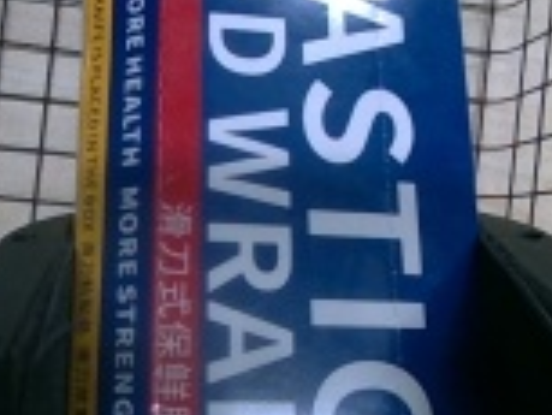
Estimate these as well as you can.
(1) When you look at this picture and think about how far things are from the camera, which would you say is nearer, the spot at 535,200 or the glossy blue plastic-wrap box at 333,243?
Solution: glossy blue plastic-wrap box at 333,243
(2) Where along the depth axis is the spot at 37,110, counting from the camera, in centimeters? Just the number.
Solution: 19.7
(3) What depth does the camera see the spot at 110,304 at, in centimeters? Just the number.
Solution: 8.0
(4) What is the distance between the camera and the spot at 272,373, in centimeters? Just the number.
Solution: 8.0
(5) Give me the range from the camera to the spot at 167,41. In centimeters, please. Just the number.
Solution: 8.7
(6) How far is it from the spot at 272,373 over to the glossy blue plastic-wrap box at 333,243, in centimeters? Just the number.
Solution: 1.6
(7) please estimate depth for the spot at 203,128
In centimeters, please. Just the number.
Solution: 8.6
